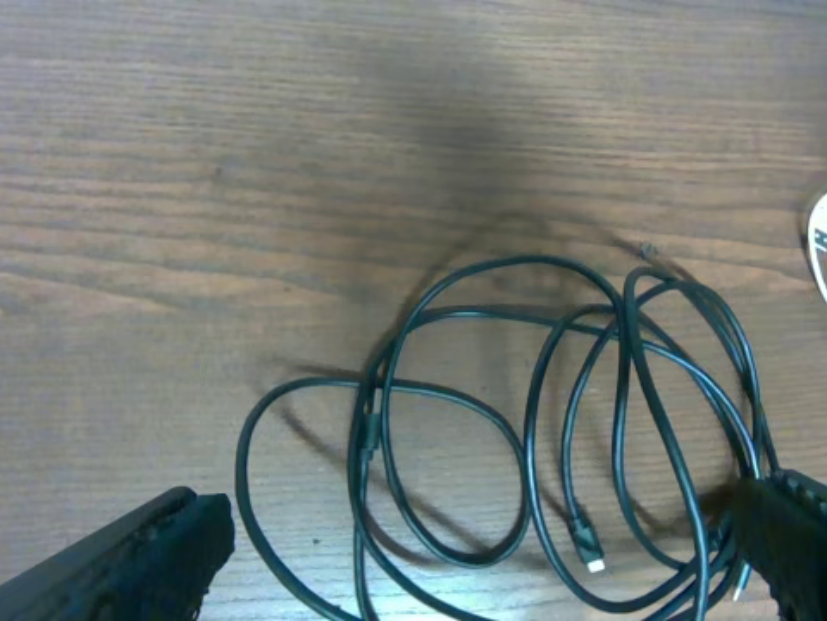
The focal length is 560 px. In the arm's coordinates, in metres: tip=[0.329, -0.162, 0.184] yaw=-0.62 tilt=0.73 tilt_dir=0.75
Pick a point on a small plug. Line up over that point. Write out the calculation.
Small plug: pixel (588, 549)
Going straight down, the gripper lands at: (406, 475)
Error right in the picture ≈ 0.091 m
Error up in the picture ≈ -0.035 m
Picture right, in the arm's axes = (cos(yaw), sin(yaw)) = (cos(-0.62), sin(-0.62)) = (0.814, -0.581)
Picture up, in the arm's axes = (-sin(yaw), cos(yaw)) = (0.581, 0.814)
Move = error right × picture right + error up × picture up = 0.091 × (0.814, -0.581) + (-0.035) × (0.581, 0.814) = (0.054, -0.081) m
New position = tip + move = (0.329, -0.162) + (0.054, -0.081) = (0.383, -0.243) m
Distance to move = √(0.054² + (-0.081)²) = 0.097 m
Lined up to begin with (within 0.02 m)? 0.097 ≥ 0.02, so no
